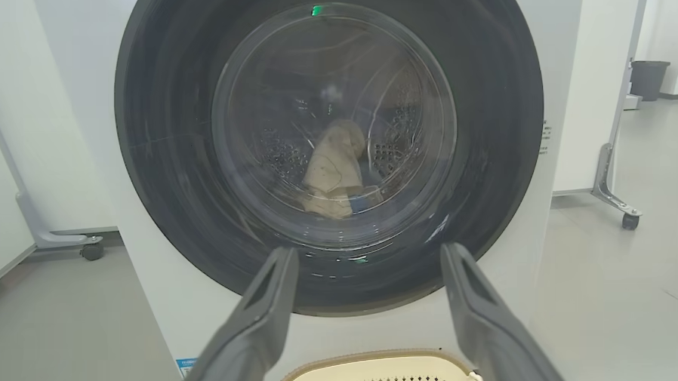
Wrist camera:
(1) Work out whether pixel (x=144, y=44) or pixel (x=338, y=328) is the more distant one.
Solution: I'd go with pixel (x=338, y=328).
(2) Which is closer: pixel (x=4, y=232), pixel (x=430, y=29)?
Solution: Pixel (x=430, y=29) is closest.
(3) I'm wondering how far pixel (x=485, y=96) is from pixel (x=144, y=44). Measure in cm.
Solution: About 35.9 cm, straight-line.
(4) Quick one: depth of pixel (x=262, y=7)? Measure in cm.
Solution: It's about 38.7 cm away.
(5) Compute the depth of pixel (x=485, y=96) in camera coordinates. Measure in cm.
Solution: Roughly 41.2 cm from the viewpoint.
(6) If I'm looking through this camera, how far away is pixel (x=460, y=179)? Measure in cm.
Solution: I'd say 45.5 cm.
